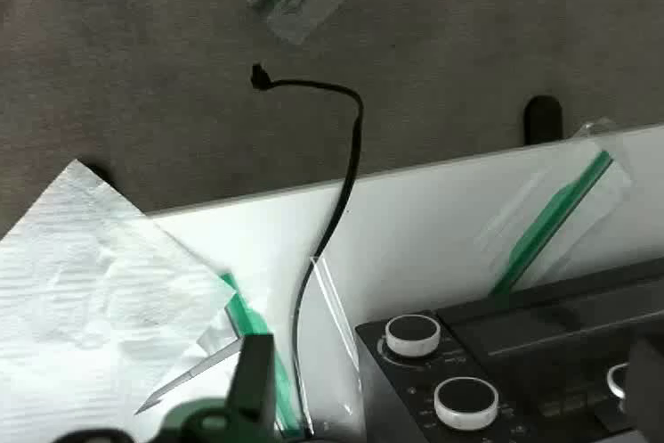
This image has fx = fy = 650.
From one end to the other, the green-zip bag is roughly 143 millimeters.
